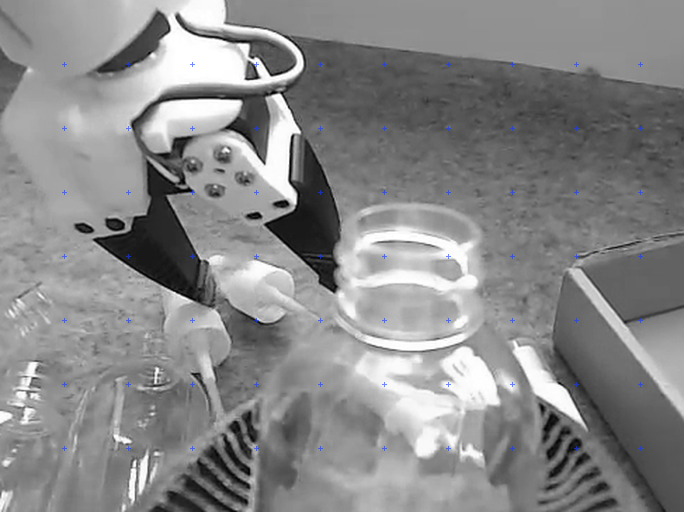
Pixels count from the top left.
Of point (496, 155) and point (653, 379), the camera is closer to point (653, 379).
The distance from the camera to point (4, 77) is 44.0 cm.
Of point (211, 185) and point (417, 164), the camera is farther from point (417, 164).
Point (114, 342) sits 26.4 cm from the camera.
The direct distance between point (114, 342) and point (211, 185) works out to 10.8 cm.
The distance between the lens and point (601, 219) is 30.3 cm.
